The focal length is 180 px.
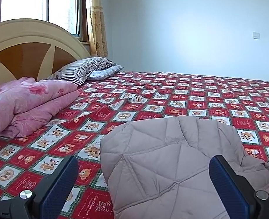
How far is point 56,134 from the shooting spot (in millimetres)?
597

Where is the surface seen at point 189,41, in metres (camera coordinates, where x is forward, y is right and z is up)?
(2.208, 0.725, 0.906)

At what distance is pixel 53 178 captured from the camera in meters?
0.083

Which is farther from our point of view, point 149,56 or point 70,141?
point 149,56

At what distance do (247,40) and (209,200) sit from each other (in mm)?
2462

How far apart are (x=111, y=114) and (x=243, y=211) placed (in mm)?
715

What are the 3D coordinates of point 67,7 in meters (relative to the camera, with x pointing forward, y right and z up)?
(1.667, -0.756, 1.114)

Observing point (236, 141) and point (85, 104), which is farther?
point (85, 104)

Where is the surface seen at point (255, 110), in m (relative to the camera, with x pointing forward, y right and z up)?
(0.720, 0.577, -0.010)

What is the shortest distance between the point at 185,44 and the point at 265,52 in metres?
1.161

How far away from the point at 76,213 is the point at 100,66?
4.485ft

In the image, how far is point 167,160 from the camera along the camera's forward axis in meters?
0.275

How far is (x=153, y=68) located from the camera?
2.485 metres

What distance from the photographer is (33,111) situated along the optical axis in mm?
642

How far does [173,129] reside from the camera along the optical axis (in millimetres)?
339

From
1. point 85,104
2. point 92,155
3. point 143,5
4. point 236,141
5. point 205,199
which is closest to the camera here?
point 205,199

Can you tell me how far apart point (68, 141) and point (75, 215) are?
0.309 metres

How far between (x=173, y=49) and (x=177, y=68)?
27.2 centimetres

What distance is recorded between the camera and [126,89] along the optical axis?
1136 millimetres

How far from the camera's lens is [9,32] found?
0.910 m

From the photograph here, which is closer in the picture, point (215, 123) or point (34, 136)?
point (215, 123)

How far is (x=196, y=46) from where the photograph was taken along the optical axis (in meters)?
2.199

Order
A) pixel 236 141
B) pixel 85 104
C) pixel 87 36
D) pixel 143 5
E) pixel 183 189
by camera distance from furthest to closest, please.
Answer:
pixel 143 5
pixel 87 36
pixel 85 104
pixel 236 141
pixel 183 189
